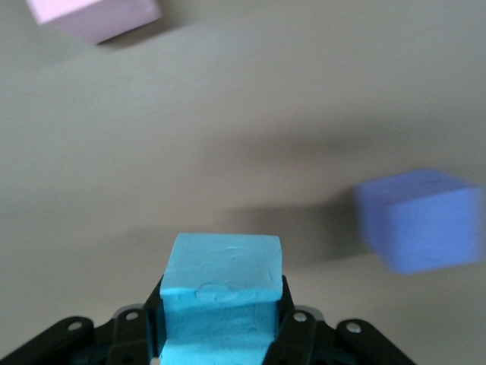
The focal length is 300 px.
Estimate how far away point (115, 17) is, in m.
0.201
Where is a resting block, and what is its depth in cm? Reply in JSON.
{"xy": [419, 216], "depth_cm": 21.2}
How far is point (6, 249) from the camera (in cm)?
29.9
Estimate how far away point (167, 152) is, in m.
0.268
